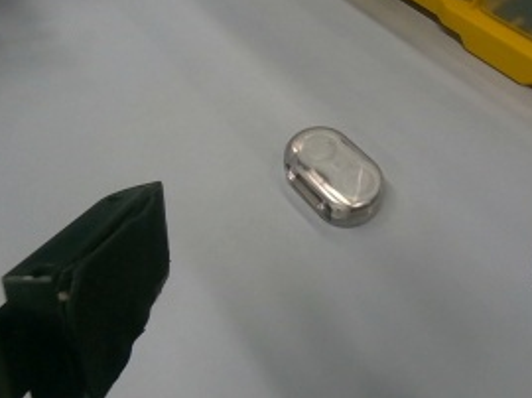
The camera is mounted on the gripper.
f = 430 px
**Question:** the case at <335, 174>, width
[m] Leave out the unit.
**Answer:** 0.043

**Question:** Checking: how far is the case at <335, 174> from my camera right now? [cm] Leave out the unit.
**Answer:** 23.7

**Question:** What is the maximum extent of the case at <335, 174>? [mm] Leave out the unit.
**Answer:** 64

